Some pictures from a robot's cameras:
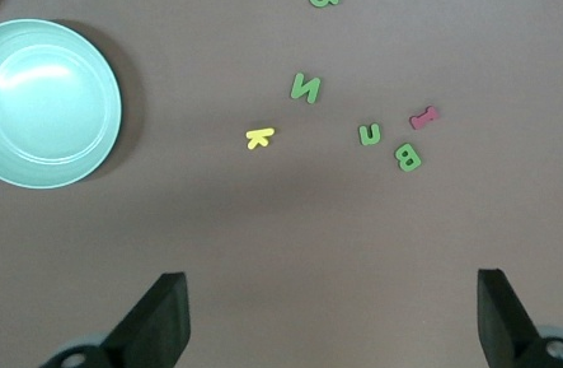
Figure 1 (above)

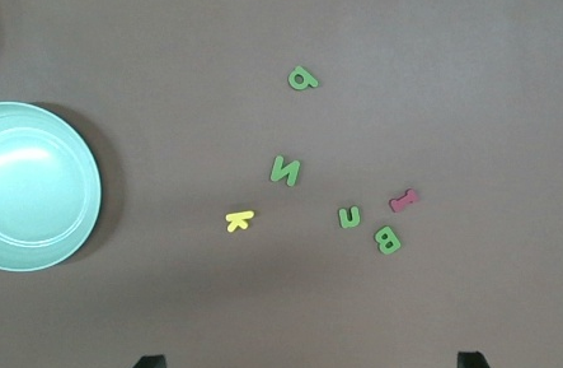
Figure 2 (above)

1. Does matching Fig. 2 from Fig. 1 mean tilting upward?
Yes.
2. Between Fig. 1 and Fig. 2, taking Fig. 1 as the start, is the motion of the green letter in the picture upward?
No.
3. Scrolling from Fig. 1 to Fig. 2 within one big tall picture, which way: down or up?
Up.
